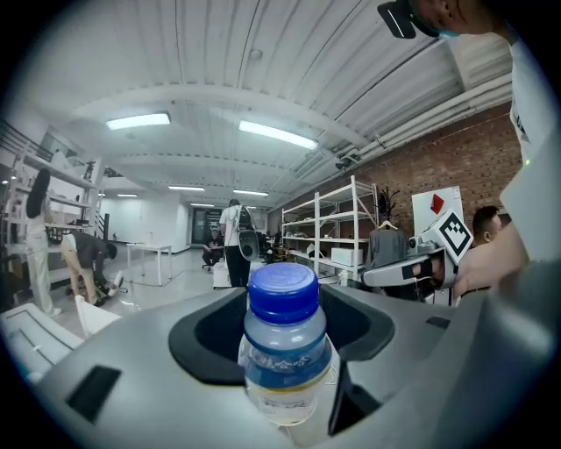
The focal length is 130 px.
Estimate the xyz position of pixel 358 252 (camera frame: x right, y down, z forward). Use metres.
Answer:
(1.107, 0.435, 1.749)

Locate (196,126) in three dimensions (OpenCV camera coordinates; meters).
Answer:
(-1.514, -1.702, 1.796)

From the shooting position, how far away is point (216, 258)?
333.9 centimetres

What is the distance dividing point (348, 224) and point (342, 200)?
1.855 ft

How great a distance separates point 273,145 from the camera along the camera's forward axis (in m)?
2.524

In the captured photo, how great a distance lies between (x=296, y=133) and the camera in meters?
1.728

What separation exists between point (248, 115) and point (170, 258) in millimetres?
3240

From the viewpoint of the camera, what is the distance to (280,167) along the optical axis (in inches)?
136.66

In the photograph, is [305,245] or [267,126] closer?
[267,126]

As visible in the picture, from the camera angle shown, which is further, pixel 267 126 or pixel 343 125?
pixel 343 125

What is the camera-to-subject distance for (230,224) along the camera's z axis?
1.928 metres

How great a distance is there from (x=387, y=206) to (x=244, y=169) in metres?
3.211

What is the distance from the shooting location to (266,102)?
4.496 ft

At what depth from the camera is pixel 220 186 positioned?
465.8 centimetres

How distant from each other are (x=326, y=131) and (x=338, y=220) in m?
1.820

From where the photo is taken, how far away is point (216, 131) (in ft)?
6.553

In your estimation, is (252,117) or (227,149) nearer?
(252,117)

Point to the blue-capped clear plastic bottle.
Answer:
(285, 351)
